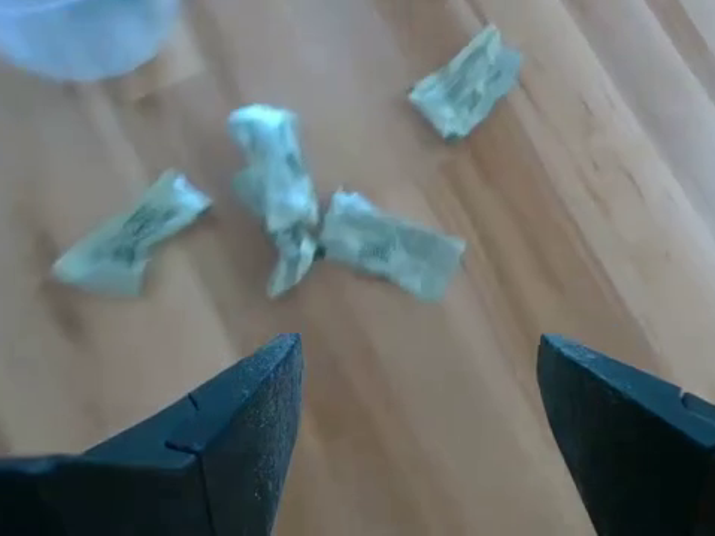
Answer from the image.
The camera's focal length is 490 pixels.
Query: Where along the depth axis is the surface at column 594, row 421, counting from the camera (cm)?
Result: Approximately 8.1 cm
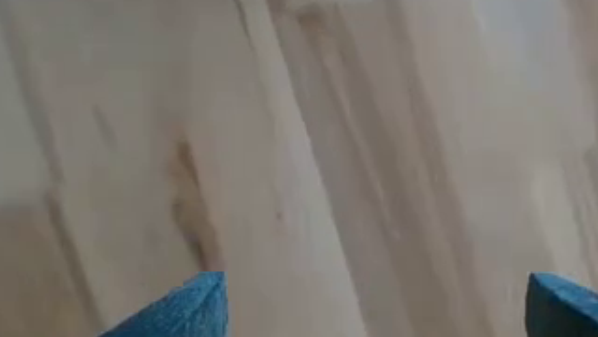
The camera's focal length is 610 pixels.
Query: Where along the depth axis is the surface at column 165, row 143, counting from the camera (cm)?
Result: Approximately 22.4 cm
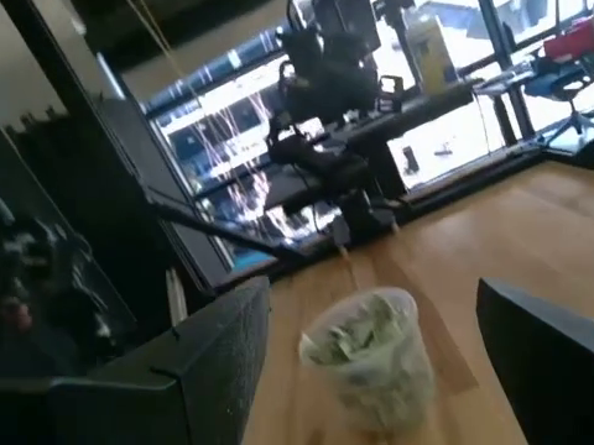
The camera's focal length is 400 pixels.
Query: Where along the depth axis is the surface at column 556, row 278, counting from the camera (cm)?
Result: Approximately 38.9 cm
